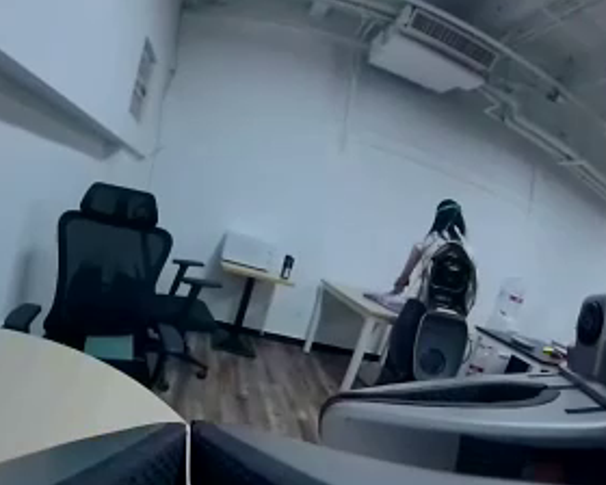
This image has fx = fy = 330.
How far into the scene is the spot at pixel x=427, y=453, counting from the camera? 0.10 metres.
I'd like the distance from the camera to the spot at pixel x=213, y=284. 1.88 metres.
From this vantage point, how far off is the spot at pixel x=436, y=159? 3.71 metres.
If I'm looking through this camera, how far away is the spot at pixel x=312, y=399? 2.40 metres.
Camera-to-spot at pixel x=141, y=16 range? 1.70 metres.
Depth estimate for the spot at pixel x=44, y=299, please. 1.43 metres.
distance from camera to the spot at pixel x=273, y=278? 2.73 metres.
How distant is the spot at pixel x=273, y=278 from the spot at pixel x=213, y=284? 0.90 metres.
